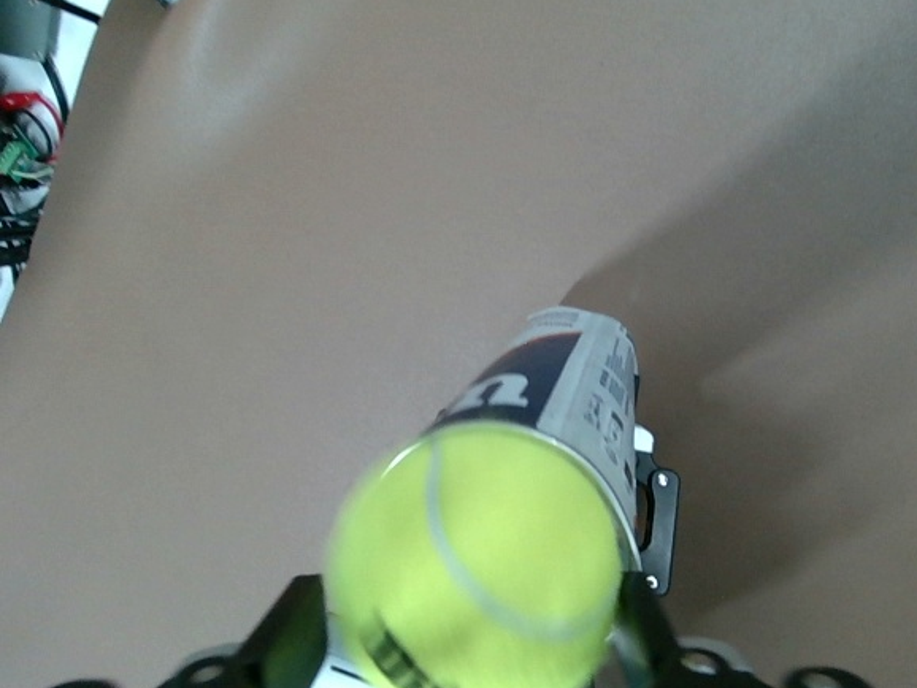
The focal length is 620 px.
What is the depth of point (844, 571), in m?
0.335
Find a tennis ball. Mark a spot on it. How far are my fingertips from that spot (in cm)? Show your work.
Where the fingertips would meet: at (471, 593), depth ≈ 16.4 cm
Tennis ball: at (473, 565), depth ≈ 12.9 cm
Ahead = object depth - fingertip depth = 12.9 - 16.4 = -3.5 cm
Right of the fingertips ≈ 0.3 cm
Down from the fingertips ≈ -1.9 cm
Total distance = √(ahead² + right² + down²) = √((-3.5)² + 0.3² + (-1.9)²) = 4.0 cm
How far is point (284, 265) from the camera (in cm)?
38.5
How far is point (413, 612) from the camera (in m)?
0.129
